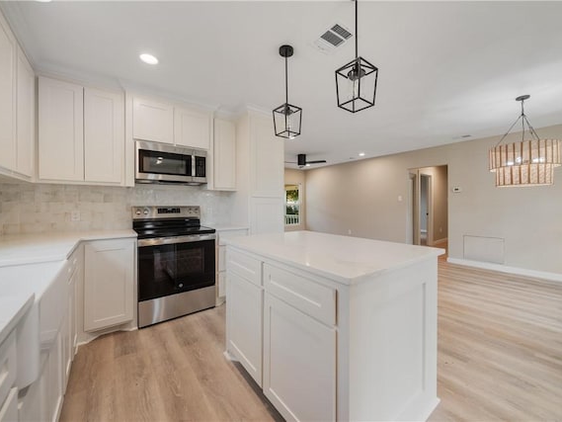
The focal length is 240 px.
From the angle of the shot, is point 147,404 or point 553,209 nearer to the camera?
point 147,404

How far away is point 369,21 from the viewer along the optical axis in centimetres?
166

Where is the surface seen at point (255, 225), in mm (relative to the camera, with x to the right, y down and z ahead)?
(-323, 193, 3224)

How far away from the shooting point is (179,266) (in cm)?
267

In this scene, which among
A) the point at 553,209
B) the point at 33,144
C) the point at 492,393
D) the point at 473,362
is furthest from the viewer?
the point at 553,209

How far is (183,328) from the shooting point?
2.49 metres

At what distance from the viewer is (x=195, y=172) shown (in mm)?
3029

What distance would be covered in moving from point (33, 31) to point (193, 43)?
3.64ft

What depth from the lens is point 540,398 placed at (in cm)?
145

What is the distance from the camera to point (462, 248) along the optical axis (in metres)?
4.72

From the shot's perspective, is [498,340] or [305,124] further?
[305,124]

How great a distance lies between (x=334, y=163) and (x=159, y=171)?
5.56 metres

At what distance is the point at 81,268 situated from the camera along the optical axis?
2.19 metres

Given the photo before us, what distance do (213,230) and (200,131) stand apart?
1.25 metres

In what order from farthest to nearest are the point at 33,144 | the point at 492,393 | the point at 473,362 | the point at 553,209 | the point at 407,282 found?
1. the point at 553,209
2. the point at 33,144
3. the point at 473,362
4. the point at 492,393
5. the point at 407,282

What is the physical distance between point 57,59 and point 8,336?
2.50 metres

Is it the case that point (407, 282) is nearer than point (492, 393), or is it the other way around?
point (407, 282)

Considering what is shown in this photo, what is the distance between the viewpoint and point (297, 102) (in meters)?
3.03

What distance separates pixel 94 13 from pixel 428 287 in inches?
107

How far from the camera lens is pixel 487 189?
4359 millimetres

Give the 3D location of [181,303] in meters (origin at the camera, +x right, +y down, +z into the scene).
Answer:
(-1.07, 1.00, 2.70)

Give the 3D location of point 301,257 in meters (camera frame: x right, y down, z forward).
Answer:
(0.11, 0.24, 1.27)

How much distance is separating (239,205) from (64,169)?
5.79 ft
